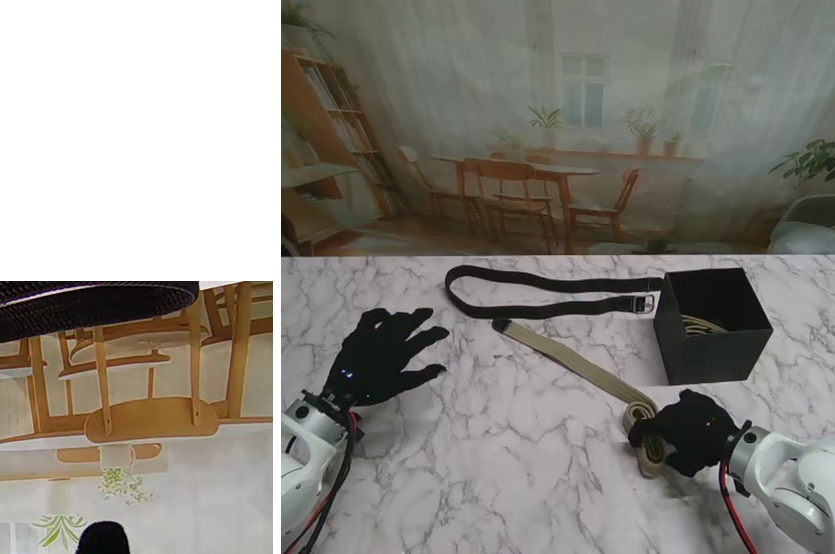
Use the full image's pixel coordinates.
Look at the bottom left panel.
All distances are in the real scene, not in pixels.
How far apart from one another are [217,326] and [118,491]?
25.8cm

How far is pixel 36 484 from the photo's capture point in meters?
0.669

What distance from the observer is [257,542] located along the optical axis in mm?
652

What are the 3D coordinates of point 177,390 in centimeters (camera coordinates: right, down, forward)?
(5.2, -3.5, 69.3)

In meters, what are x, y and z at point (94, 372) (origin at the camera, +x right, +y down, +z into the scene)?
(-0.064, -0.068, 0.699)

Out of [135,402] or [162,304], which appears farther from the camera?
[135,402]

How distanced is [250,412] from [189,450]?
8.9 cm

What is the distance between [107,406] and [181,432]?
0.362 ft

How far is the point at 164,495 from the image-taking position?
26.27 inches

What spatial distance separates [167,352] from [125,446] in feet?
0.467

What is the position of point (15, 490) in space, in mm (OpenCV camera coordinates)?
(-180, 109, 669)

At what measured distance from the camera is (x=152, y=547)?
0.653 metres

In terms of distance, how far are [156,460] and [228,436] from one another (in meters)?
0.096

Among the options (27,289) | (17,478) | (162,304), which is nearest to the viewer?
(27,289)

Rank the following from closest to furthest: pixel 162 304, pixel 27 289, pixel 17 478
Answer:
pixel 27 289
pixel 162 304
pixel 17 478

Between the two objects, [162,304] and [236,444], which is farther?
[236,444]

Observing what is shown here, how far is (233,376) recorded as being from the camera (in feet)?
2.282

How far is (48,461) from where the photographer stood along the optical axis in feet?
2.217

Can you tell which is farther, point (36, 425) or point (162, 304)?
point (36, 425)

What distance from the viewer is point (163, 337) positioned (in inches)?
27.42

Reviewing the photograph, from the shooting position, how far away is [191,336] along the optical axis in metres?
0.697

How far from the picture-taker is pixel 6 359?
0.712 m

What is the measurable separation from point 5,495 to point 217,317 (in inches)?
15.22
